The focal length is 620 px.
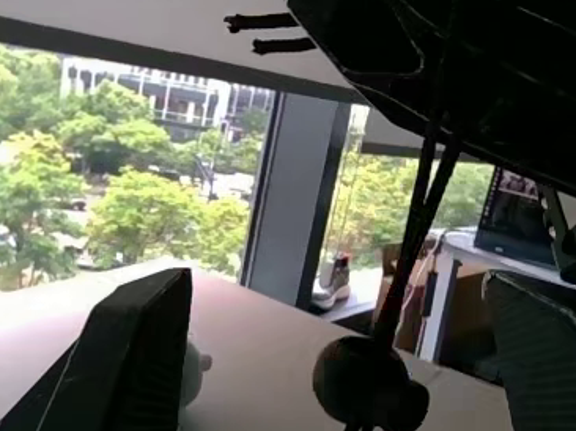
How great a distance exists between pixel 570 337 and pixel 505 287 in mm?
22

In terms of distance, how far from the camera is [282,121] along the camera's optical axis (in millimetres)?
1043

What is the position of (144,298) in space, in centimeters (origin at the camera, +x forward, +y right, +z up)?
(8.4, -1.9, -1.1)

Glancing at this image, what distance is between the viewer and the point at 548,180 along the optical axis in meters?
0.137

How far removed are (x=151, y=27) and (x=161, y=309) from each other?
647mm

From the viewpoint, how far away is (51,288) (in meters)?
0.655

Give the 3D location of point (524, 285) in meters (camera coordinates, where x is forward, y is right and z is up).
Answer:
(0.095, 0.036, -0.011)

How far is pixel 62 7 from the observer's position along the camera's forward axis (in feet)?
1.940

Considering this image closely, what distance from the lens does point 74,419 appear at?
63 mm

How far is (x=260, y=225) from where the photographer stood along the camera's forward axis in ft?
3.534

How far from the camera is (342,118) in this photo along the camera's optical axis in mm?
1025

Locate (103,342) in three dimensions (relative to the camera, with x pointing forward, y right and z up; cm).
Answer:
(7.4, -2.2, -1.5)

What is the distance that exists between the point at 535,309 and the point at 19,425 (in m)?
0.068

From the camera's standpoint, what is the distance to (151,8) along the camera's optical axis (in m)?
0.681

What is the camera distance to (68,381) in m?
0.069
